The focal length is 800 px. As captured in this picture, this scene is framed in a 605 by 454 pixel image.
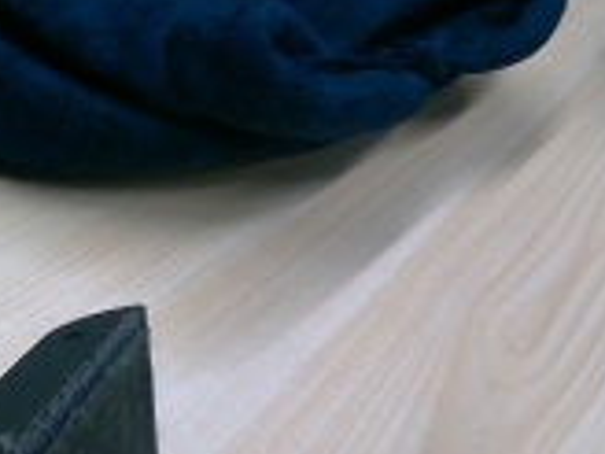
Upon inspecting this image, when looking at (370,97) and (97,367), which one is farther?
(370,97)

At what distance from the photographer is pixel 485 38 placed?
0.235 m

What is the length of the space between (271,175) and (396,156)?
0.043 meters

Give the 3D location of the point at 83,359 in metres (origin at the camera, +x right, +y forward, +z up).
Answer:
(-0.022, 0.080, -0.013)

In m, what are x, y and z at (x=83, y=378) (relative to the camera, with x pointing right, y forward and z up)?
(-0.021, 0.077, -0.014)

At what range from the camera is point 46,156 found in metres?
0.180

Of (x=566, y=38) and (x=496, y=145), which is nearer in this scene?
(x=496, y=145)

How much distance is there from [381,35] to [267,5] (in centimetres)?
5.6

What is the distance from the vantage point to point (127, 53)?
0.172 m

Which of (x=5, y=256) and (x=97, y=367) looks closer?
(x=97, y=367)

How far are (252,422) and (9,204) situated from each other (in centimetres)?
7.4

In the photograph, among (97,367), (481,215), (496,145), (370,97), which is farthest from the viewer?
(496,145)

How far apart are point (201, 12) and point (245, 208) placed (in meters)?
0.048

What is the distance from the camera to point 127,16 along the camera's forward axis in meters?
0.177

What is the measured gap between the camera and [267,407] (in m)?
0.161

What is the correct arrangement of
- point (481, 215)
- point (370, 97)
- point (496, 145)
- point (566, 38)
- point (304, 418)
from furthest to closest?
1. point (566, 38)
2. point (496, 145)
3. point (481, 215)
4. point (370, 97)
5. point (304, 418)

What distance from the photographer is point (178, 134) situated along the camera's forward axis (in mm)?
178

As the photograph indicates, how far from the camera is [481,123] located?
0.268m

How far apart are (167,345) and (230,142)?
5.1 cm

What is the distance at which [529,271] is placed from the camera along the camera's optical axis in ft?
0.709

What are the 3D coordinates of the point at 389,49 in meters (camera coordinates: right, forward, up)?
(0.024, 0.218, 0.047)

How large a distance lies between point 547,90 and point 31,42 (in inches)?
7.62

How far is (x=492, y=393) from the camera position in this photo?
7.06 inches
